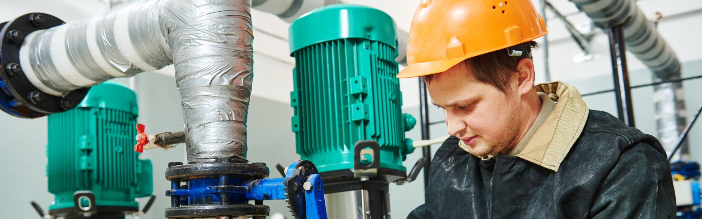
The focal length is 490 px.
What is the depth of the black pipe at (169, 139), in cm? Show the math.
Opposite edges: (154, 140), (185, 136)
Real size ≈ 7.7 cm
Size in pixels = √((185 − 154)² + (140 − 136)²) = 31 px
Depth = focal length × real size / size in pixels = 490 × 7.7 / 31 = 121.7 cm
